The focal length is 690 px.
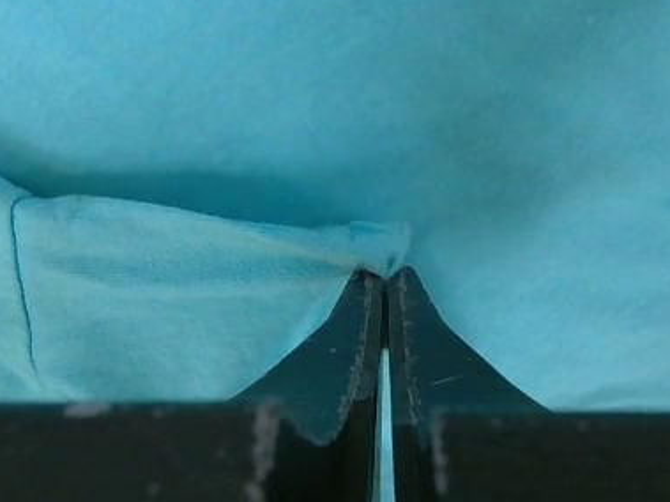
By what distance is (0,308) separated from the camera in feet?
0.541

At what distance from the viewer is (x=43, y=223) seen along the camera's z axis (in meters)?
0.151

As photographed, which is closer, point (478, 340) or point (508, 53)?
point (508, 53)

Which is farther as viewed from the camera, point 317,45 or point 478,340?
point 478,340

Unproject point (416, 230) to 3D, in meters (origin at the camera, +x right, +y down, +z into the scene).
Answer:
(0.019, -0.005, 0.157)

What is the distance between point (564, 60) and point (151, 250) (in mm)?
96

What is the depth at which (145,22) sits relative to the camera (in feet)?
0.444

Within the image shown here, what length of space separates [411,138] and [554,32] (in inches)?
1.41

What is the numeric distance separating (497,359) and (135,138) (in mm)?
100

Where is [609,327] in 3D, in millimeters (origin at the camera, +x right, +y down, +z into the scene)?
(67, 19, 166)

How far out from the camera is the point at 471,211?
0.153 metres

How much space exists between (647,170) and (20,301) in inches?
5.67

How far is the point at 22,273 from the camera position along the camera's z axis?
159 millimetres

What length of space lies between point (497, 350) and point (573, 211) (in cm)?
4.1

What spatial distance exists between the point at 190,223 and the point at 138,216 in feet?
0.035

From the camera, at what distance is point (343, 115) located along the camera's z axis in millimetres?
143

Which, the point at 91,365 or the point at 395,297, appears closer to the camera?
the point at 395,297

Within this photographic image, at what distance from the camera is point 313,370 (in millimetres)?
95

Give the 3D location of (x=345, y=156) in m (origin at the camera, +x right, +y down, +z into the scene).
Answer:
(0.002, -0.020, 0.148)

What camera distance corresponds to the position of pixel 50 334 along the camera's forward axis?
168 mm

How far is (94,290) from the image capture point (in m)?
0.160
